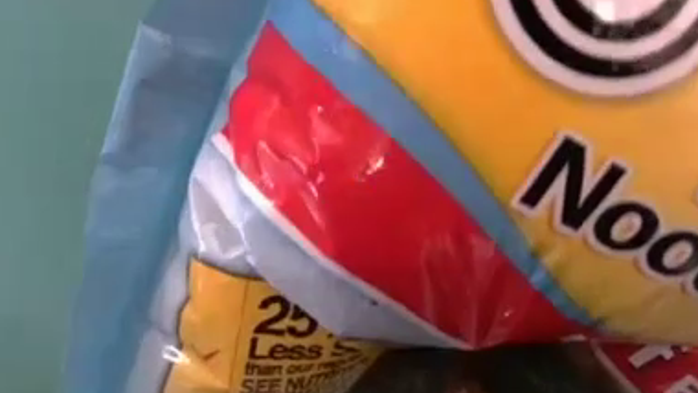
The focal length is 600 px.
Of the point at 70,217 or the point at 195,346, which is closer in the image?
the point at 195,346

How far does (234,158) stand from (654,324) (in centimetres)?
5.7

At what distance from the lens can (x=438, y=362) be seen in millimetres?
84

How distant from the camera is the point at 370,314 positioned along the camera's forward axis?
0.075m

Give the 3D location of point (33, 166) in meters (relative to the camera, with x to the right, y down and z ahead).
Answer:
(-0.049, -0.005, 0.100)

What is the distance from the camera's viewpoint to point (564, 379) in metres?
0.074

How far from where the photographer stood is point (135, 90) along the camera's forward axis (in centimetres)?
9.1

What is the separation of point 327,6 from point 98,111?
0.164ft

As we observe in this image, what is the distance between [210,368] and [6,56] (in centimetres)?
5.6

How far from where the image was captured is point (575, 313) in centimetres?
7.3

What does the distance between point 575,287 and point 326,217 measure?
3.2 centimetres

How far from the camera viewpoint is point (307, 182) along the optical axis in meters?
0.068

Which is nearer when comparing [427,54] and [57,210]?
[427,54]

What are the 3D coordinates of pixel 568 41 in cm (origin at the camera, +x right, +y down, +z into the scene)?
(2.2, -1.6, 6.0)

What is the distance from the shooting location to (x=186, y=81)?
89 mm

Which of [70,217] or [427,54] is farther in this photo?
[70,217]

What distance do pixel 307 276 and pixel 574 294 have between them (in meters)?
0.033

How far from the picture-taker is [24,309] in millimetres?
107

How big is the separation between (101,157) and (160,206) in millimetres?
15

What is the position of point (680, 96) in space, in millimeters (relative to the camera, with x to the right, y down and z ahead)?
(35, -11, 61)

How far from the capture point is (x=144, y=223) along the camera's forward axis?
3.59 inches
